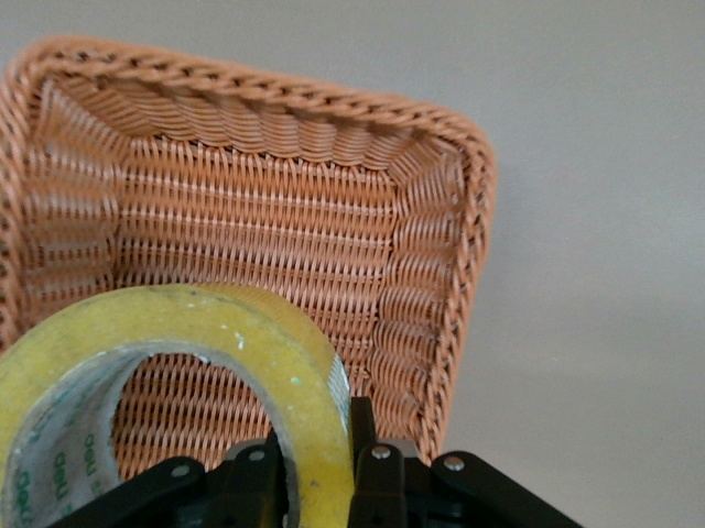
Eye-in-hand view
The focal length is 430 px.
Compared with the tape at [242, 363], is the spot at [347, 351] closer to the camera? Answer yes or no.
no
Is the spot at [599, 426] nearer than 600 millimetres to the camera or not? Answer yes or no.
yes
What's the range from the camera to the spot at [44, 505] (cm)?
around 13.1 centimetres
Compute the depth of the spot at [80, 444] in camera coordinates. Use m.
around 0.146 metres
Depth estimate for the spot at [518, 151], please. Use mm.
around 289 millimetres
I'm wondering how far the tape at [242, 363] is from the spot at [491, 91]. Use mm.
around 248 millimetres
